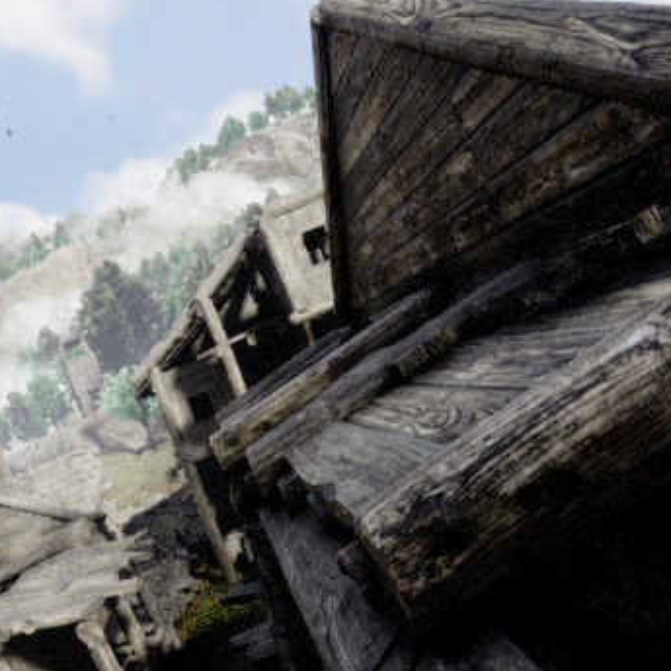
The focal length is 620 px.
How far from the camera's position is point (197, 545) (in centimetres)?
2490

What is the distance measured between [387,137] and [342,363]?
7.08 feet

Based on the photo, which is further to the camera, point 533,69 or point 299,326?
point 299,326

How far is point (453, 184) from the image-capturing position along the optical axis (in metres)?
5.32

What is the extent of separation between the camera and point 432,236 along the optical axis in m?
6.09

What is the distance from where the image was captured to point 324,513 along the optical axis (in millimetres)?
2707

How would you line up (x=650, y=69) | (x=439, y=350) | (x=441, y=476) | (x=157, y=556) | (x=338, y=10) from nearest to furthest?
(x=441, y=476) < (x=650, y=69) < (x=439, y=350) < (x=338, y=10) < (x=157, y=556)

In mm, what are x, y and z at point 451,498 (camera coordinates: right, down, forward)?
(308, 447, 1697)

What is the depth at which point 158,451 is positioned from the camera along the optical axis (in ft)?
160

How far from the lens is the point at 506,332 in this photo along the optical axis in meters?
3.60

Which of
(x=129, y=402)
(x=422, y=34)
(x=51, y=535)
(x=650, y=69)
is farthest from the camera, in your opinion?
(x=129, y=402)

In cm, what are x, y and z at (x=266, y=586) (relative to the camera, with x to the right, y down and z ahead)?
(-65, 237, 562)

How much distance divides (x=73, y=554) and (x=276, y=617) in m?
13.3

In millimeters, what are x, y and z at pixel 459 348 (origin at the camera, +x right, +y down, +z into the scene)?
(731, 99, 3922)

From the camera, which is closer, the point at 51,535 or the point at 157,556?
the point at 51,535

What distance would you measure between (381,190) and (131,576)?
1461 cm

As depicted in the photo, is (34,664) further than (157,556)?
No

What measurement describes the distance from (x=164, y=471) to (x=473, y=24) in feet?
129

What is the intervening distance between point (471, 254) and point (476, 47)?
1685mm

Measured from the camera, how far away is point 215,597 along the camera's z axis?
19.4 m

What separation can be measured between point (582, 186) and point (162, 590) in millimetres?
18849

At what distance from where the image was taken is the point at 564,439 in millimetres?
1757

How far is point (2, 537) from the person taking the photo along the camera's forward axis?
67.2 ft
